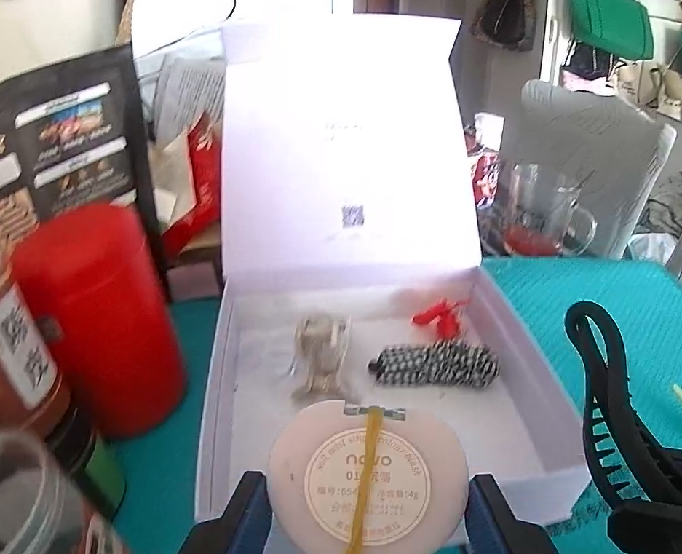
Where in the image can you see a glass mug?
(540,215)

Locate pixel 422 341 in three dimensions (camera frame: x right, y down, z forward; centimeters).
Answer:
(6.9, 5.3, 36.9)

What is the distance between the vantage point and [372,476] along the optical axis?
0.105m

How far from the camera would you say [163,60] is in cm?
53.8

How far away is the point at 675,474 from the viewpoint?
9.3 cm

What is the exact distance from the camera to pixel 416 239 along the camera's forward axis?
376 mm

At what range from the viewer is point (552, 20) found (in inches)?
61.64

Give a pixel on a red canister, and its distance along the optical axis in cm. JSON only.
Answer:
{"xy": [97, 323], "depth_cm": 24.0}

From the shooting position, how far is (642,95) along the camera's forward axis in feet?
5.911

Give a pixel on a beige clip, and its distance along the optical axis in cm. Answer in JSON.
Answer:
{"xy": [317, 352], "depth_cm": 25.3}

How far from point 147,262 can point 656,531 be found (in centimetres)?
30.0

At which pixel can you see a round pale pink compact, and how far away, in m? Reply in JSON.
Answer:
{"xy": [426, 480], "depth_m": 0.105}

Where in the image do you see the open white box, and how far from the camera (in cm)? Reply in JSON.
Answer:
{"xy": [540, 448], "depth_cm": 26.3}

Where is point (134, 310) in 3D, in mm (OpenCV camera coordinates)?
(-132, 17, 264)

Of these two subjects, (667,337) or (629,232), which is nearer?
(667,337)

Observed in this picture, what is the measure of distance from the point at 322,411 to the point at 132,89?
1.137 ft

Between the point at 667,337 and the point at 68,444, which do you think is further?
the point at 667,337

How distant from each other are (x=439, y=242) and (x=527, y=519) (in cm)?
23.5

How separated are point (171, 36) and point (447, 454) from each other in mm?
1028

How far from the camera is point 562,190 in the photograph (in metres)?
0.450

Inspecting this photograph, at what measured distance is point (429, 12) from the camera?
2.896 m

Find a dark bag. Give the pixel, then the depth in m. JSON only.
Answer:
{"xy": [52, 143], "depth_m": 0.292}

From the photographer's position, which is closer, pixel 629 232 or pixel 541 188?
pixel 541 188
